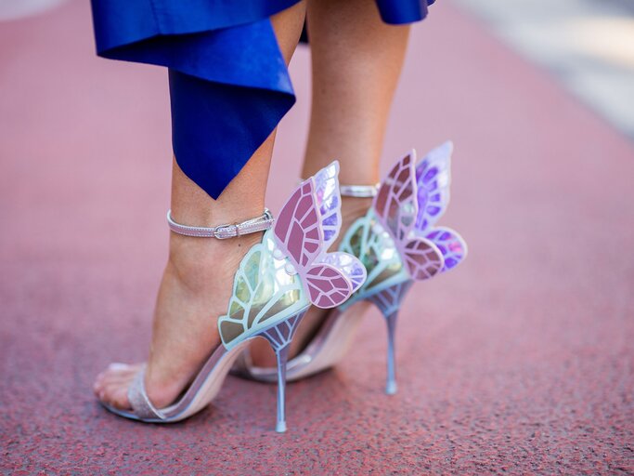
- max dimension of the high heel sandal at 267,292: 0.252 metres
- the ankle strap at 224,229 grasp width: 0.011 metres
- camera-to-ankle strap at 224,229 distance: 0.954 metres
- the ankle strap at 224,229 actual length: 0.083 metres
